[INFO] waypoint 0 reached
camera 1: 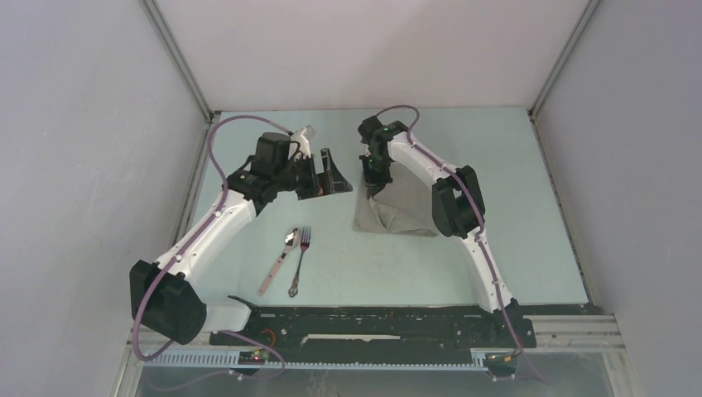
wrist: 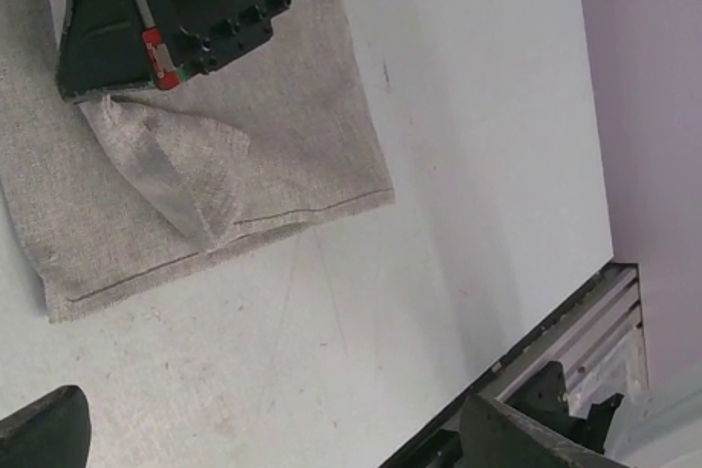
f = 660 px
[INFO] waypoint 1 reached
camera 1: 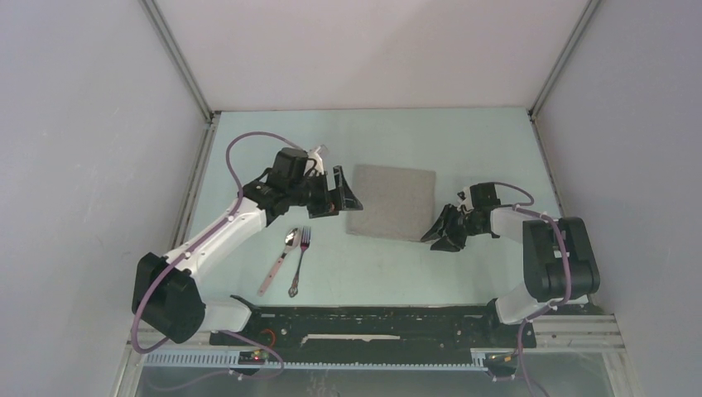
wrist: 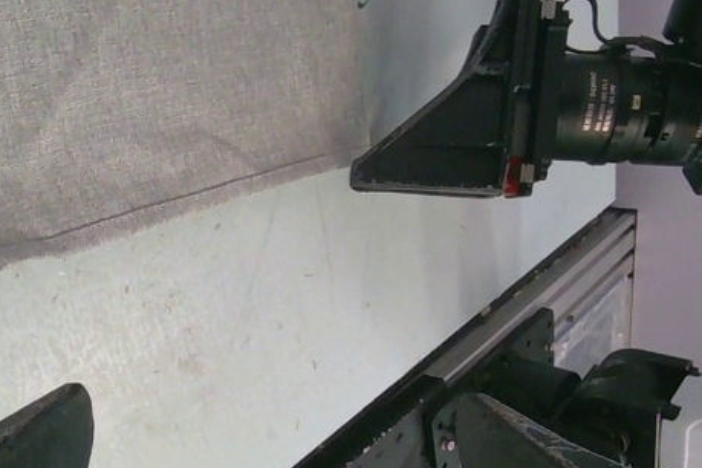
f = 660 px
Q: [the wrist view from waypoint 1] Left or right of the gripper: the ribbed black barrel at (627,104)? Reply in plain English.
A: Pretty sure it's right.
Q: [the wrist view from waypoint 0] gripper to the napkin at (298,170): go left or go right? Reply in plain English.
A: Right, I think.
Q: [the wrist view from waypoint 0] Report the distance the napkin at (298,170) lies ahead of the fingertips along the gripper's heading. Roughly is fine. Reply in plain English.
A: 27 cm forward.
